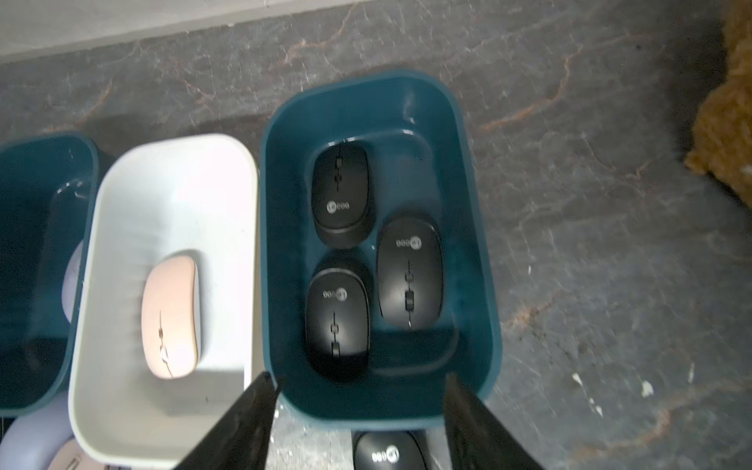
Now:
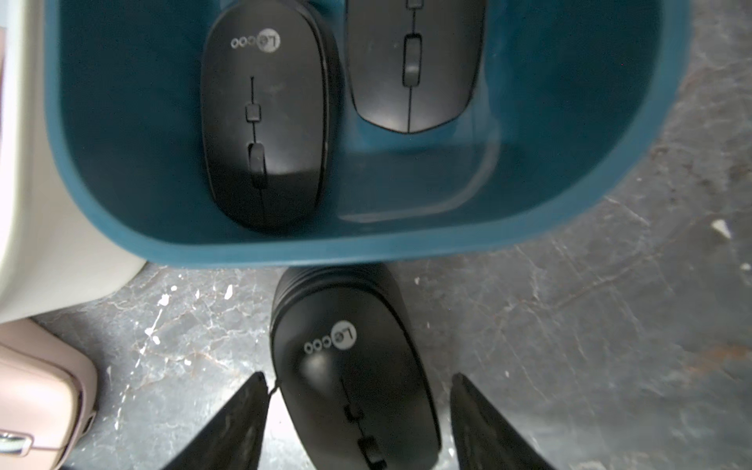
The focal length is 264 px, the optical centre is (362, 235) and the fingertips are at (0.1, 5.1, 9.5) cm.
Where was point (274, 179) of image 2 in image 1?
[344, 358]
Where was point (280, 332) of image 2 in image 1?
[359, 447]
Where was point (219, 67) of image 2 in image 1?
[316, 305]
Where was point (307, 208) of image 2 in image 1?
[360, 371]
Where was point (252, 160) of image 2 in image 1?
[333, 350]
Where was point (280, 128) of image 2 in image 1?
[347, 335]
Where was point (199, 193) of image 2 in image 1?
[305, 365]
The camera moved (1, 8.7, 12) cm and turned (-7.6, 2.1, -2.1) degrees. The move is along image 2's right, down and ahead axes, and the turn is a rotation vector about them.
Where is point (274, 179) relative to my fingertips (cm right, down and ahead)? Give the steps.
Same point in image 1: (344, 358)
Lens distortion: small, but non-square pixels can throw off triangulation
Estimated depth ≈ 11.0 cm
Right of the camera = (x - centre x) · depth / focal length = (274 - 362) · 11.0 / 264 = -3.7 cm
Down from the camera = (y - centre y) · depth / focal length = (179 - 235) · 11.0 / 264 = -2.3 cm
From the fingertips = (right, down, depth) - fingertips = (-3.7, -2.3, 11.0) - (0.1, 5.1, 9.5) = (-3.8, -7.4, 1.5) cm
Between the fingers? no
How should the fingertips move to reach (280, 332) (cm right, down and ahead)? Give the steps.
Same point in image 1: (359, 447)
Lens distortion: small, but non-square pixels can throw off triangulation
Estimated depth ≈ 9.5 cm
Right of the camera ≈ -3.0 cm
Down from the camera ≈ 3.3 cm
From the fingertips = (right, down, depth) - fingertips = (-3.0, 3.3, 9.5) - (0.1, 5.1, 9.5) = (-3.1, -1.8, 0.0) cm
Between the fingers? maybe
